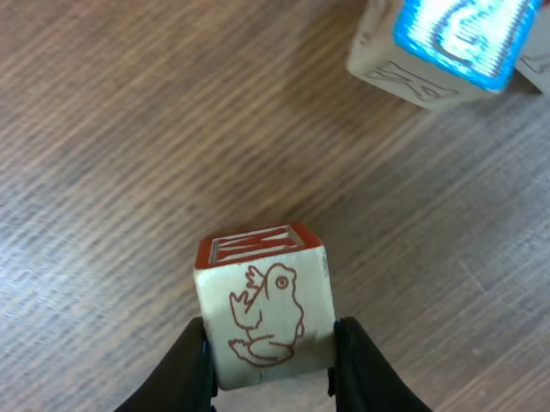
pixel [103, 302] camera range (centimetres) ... 10.9
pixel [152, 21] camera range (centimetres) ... 9.8
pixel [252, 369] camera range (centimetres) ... 8.5
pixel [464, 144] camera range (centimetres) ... 11.5
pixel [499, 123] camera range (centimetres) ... 11.5
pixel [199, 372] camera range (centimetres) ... 7.7
